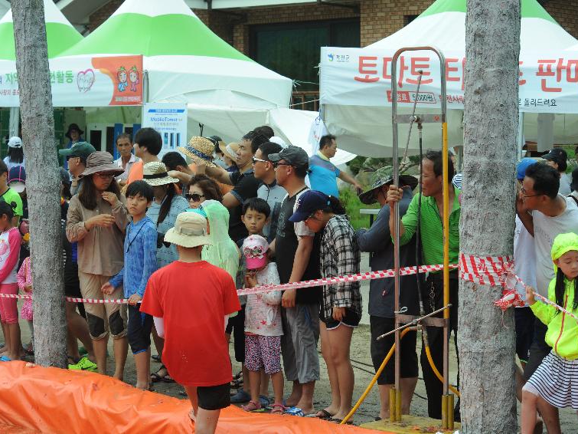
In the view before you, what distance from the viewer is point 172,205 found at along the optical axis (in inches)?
291

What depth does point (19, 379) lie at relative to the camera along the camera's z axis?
6516 millimetres

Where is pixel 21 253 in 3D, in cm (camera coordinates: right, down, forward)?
(-259, 35, 841)

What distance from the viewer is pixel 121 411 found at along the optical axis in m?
5.86

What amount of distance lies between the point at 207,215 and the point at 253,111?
7924mm

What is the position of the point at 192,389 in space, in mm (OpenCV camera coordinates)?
(-588, 1053, 5316)

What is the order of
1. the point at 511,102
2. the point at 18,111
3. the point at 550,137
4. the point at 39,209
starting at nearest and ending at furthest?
the point at 511,102, the point at 39,209, the point at 550,137, the point at 18,111

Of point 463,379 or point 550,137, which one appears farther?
point 550,137

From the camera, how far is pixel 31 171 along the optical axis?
22.8ft

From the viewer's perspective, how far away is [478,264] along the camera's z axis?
4.64m

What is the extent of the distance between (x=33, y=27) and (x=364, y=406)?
3.93 metres

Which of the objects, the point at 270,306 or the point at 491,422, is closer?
the point at 491,422

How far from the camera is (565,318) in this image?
4.93 metres

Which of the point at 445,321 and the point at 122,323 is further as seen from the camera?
the point at 122,323

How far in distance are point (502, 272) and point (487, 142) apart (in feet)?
2.26

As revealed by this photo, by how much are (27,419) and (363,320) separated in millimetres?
4651

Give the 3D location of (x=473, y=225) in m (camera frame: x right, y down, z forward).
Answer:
(0.98, 0.05, 4.64)

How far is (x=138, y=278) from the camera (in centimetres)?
694

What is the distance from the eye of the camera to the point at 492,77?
14.7ft

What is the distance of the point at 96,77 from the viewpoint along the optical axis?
1264cm

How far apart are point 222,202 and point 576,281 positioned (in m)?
3.16

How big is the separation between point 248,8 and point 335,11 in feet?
7.06

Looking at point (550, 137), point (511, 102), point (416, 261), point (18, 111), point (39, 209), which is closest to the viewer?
point (511, 102)
